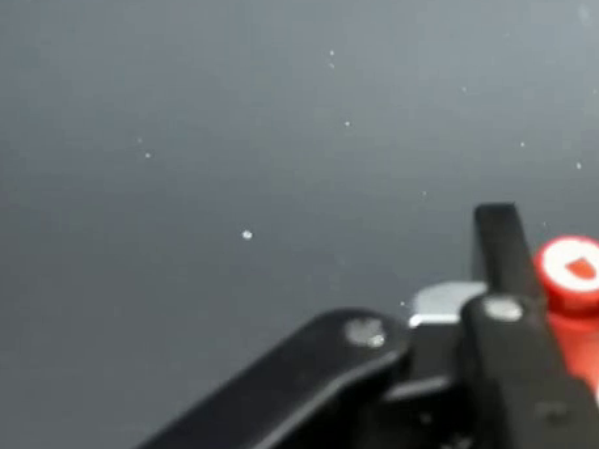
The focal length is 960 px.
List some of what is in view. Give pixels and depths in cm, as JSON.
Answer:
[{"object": "marker", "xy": [581, 278], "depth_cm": 15.9}]

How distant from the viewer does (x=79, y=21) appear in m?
0.279

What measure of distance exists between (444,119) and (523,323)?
0.705 ft

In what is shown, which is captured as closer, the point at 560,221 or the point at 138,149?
the point at 138,149

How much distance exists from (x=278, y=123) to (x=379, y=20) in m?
0.063

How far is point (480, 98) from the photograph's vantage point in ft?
1.125

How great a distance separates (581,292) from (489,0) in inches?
9.06

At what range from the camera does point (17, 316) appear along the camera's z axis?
0.807ft

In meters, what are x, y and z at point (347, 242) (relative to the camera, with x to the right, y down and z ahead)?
(0.015, 0.006, 0.297)

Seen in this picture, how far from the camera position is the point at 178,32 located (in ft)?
0.961

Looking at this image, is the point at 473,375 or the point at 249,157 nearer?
the point at 473,375

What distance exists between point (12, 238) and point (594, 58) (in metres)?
0.242

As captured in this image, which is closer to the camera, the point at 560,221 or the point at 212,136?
the point at 212,136

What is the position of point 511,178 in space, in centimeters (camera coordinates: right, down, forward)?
(7.6, -1.6, 33.7)

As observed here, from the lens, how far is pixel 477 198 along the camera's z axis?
327 mm

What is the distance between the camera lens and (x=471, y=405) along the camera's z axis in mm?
115

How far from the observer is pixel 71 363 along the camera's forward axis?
24.8cm

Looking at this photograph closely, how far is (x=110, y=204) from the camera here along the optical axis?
0.266 m
